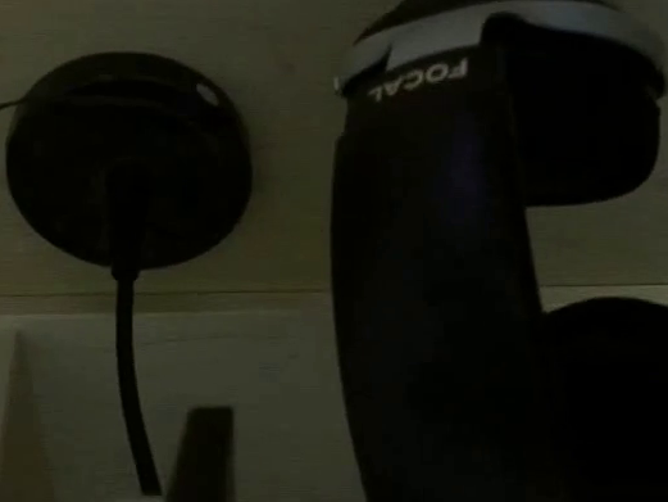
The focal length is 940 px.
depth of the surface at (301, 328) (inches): 21.4
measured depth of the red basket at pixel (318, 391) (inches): not found
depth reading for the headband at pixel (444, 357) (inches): 8.1
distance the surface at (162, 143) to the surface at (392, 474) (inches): 10.4
